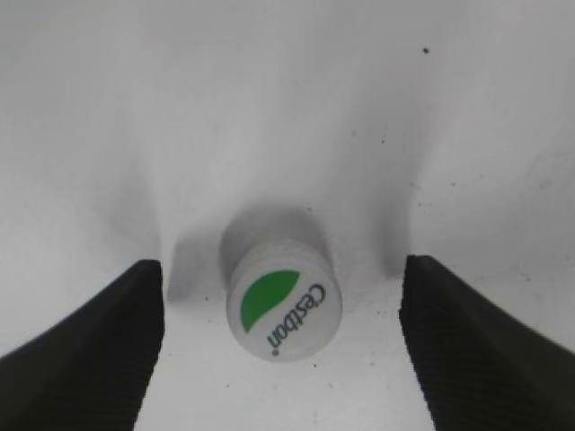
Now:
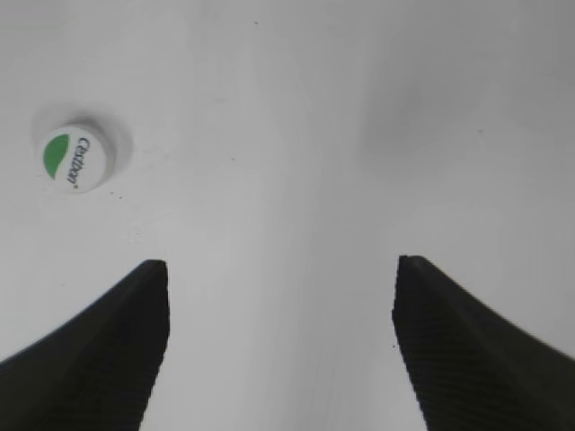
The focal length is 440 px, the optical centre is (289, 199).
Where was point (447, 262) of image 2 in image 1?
out of view
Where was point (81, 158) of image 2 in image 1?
[302, 314]
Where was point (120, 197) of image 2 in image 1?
[316, 367]
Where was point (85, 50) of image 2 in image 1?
[369, 145]
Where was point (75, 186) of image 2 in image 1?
[276, 352]
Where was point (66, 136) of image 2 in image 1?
[294, 274]
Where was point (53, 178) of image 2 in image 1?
[247, 332]
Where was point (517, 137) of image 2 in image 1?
out of view
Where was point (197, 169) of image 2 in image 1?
hidden
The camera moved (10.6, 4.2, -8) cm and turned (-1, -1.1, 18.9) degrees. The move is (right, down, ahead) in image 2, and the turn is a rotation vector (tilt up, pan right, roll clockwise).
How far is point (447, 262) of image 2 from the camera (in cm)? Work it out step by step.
Match in image 1: out of view, so can't triangulate
Estimated depth ~ 23.2 cm
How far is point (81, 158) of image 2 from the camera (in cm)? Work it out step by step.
Match in image 1: (302, 314)
Lens distortion: small
With the camera's turn undone = (302, 314) rotated by (1, 1.1, -18.9) degrees = (345, 294)
Disparity in x = 345 - 81 = 264 px
Pixels from centre = 345 - 289 = 56 px
Depth = (focal length * move right - pixels from centre * move ahead) / disparity = (440 * 10.6 - 56 * (-8)) / 264 = (4664 - (-448)) / 264 = 5112 / 264 = 19.4 cm
